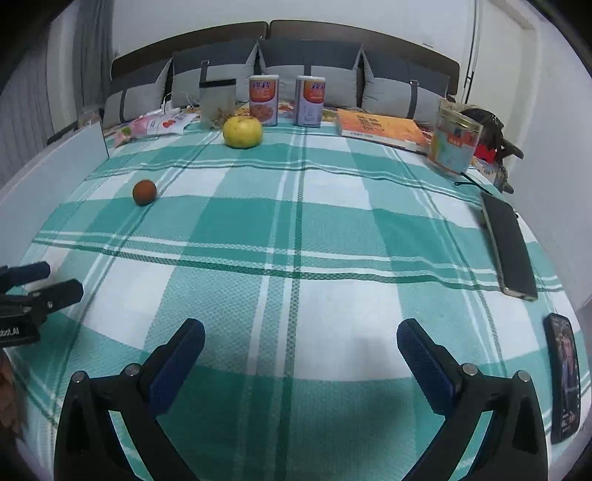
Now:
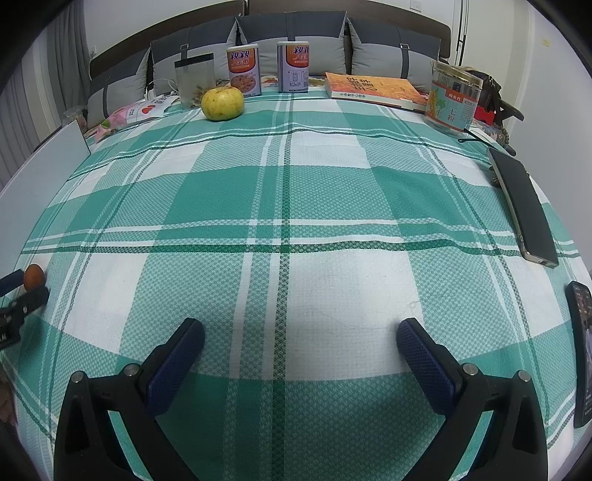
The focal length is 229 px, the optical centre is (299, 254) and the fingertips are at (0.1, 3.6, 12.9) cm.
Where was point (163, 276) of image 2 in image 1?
[189, 287]
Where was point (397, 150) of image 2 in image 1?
[396, 193]
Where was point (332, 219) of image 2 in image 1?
[336, 253]
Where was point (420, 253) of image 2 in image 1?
[407, 286]
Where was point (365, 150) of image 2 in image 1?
[368, 192]
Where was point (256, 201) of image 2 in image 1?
[273, 232]
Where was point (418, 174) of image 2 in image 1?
[412, 217]
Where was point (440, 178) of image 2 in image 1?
[432, 220]
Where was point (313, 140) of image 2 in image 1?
[323, 180]
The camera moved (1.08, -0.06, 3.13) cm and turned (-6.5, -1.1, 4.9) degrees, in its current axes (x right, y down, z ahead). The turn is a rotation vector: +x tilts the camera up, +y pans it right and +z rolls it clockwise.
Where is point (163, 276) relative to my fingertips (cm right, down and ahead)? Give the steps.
Match in image 1: (189, 287)
Lens distortion: too large to triangulate
Depth ≈ 13.0 cm
Right of the camera ≈ -8.9 cm
Down from the camera ≈ 1.4 cm
Offset = (right, down, depth) - fingertips = (-8.9, 1.4, 13.0) - (0.1, 3.6, 12.9) = (-9.0, -2.2, 0.1) cm
Would closing now pinch that exact spot? no
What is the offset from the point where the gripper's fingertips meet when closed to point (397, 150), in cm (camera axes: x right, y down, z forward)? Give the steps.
Match in image 1: (396, 193)
Lens distortion: too large to triangulate
Depth ≈ 22.5 cm
Right of the camera ≈ 11.2 cm
Down from the camera ≈ -11.9 cm
Offset = (right, down, depth) - fingertips = (11.2, -11.9, 22.5) - (0.1, 3.6, 12.9) = (11.1, -15.5, 9.6) cm
Would closing now pinch that exact spot? no
